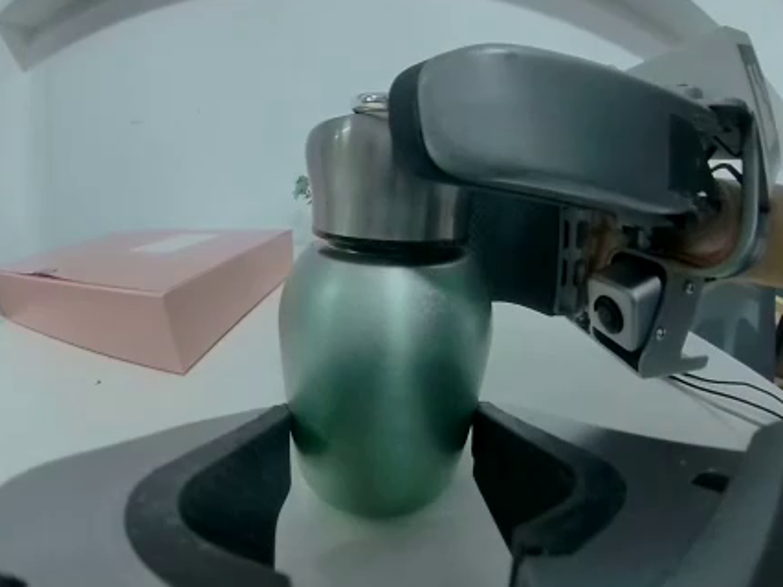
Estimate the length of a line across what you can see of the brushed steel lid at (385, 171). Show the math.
True span ≈ 2.8 cm
Edges: (384, 246), (387, 120)
Span in pixels = sqrt((387 - 384)^2 + (246 - 120)^2) = 126 px
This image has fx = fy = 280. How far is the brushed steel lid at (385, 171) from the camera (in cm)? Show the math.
Distance = focal length * true span / span in pixels = 280 * 2.8 / 126 = 6.2 cm
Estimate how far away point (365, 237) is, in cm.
6.3
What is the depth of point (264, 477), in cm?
6.2
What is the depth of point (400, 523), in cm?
8.2
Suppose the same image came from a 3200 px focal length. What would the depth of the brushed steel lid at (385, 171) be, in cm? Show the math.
Distance = focal length * true span / span in pixels = 3200 * 2.8 / 126 = 71.1 cm
